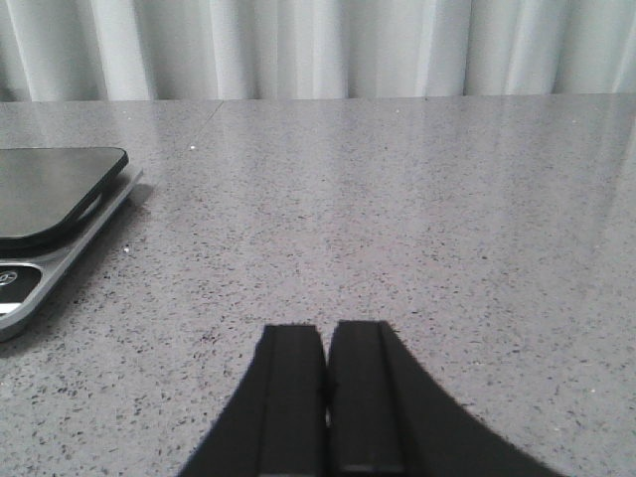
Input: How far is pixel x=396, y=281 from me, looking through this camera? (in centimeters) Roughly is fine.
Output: 28 centimeters
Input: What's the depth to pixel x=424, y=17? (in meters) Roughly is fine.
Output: 0.63 meters
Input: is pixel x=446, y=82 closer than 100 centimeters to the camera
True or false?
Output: true
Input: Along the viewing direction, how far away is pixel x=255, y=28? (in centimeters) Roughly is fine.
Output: 65 centimeters
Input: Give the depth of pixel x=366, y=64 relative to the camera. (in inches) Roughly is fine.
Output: 27 inches
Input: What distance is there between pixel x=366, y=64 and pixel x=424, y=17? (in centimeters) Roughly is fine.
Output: 10 centimeters
